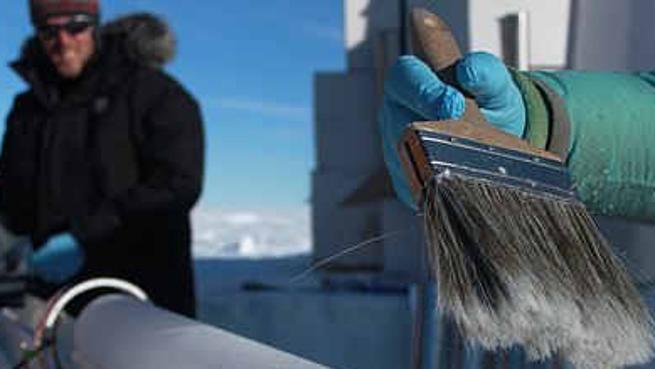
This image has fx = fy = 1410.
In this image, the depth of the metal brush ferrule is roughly 90.9 cm.
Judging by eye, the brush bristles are 91.2 cm from the camera.
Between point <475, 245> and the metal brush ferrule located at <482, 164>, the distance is 5.4 cm.
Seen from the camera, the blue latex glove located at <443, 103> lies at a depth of 92.4 cm.
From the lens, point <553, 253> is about 93.1 cm away.
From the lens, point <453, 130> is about 90.3 cm away.
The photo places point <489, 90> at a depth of 94.2 cm.
